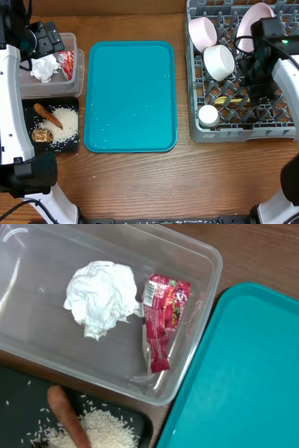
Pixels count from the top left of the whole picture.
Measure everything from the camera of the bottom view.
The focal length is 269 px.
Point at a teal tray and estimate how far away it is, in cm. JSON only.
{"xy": [288, 389], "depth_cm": 39.7}
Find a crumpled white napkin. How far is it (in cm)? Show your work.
Location: (99, 296)
Endpoints: (72, 313), (133, 278)
Size in the image = sqrt((133 - 72)**2 + (313 - 278)**2) = 70 px
Actual size ~ 9.2 cm
Depth = focal length * actual size / size in the image = 269 * 9.2 / 70 = 35.4 cm
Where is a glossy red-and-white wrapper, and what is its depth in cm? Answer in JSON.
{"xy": [164, 316], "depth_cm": 37.2}
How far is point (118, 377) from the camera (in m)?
0.387
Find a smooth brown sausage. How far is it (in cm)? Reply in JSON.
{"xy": [72, 426], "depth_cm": 36.3}
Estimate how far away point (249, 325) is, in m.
0.397
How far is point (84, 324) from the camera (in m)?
0.384
